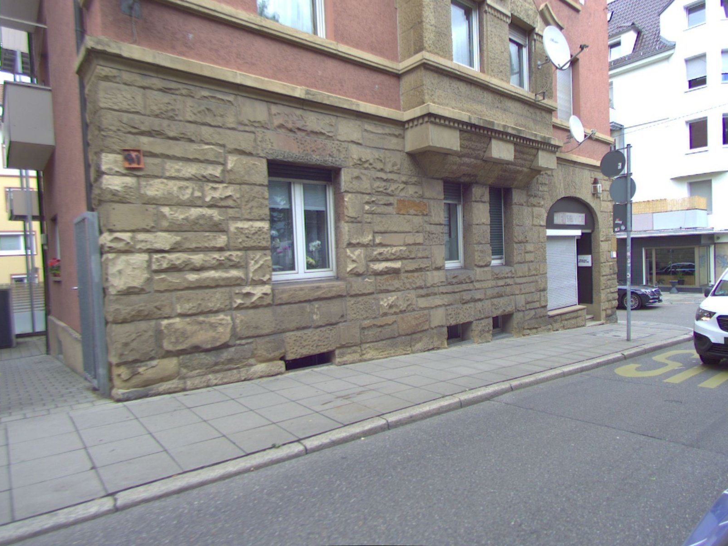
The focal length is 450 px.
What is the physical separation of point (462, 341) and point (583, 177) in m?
6.52

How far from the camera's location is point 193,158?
5.67 m

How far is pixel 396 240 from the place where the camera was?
7851mm

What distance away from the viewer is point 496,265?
996 cm

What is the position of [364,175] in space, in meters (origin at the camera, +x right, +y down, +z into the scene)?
(0.01, -1.53, 7.37)

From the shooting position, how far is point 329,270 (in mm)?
7361

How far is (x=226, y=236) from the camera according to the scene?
19.5 feet

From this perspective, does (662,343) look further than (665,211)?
No

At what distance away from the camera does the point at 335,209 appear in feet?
24.1

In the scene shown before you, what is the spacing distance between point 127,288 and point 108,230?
66cm

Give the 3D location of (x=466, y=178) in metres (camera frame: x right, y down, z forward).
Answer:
(2.07, -1.84, 9.05)

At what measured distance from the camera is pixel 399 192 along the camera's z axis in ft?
25.9

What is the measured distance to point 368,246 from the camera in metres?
7.44

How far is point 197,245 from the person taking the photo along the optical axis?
5.71 metres

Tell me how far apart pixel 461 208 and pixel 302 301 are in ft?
14.5

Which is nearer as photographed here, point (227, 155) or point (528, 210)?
point (227, 155)

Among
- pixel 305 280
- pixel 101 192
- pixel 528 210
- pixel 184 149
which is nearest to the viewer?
pixel 101 192

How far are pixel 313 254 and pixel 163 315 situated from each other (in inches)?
109

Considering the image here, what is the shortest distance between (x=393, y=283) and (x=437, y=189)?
6.65 feet

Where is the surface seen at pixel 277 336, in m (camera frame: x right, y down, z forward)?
(-1.22, 0.86, 6.42)

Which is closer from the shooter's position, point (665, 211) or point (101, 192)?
point (101, 192)

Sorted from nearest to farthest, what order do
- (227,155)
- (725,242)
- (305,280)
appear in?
1. (227,155)
2. (305,280)
3. (725,242)

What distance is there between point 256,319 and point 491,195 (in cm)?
624
